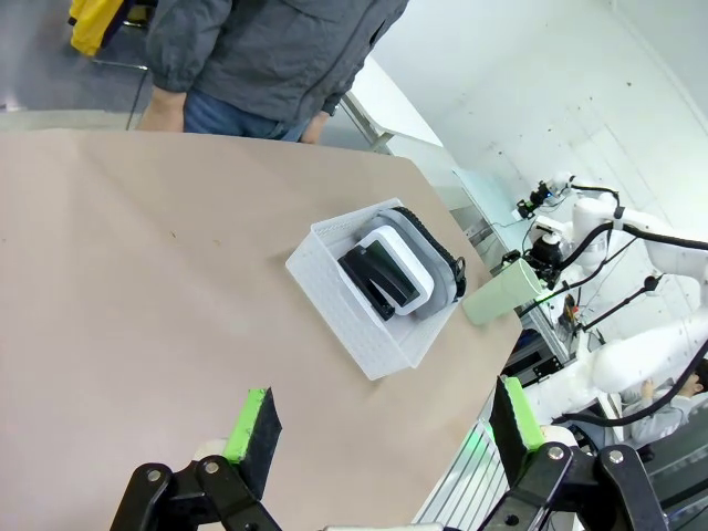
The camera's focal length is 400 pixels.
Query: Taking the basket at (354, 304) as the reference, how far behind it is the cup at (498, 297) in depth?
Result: About 29.5 centimeters
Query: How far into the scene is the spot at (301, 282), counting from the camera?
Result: About 51.7 centimeters
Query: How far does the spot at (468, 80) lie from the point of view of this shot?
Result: About 324.5 centimeters
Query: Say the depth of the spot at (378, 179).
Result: About 88.7 centimeters
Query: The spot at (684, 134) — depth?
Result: About 241.6 centimeters
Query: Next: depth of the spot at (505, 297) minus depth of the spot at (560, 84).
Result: About -219.7 centimeters
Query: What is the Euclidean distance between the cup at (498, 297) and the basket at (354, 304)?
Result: About 41.4 centimeters
